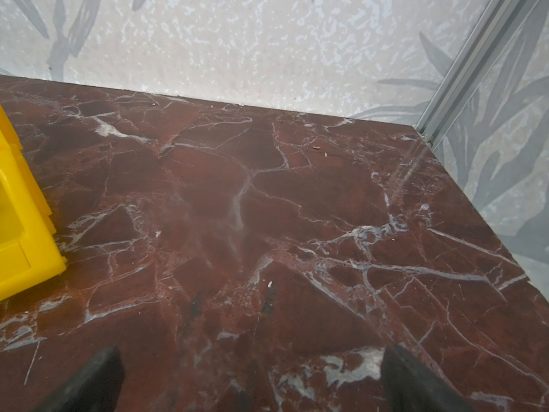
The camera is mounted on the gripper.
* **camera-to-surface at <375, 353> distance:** 19.5 cm
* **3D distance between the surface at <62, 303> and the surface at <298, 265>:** 17.7 cm
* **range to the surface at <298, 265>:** 23.0 cm
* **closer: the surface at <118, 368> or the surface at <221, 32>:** the surface at <118, 368>
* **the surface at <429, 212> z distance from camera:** 31.4 cm
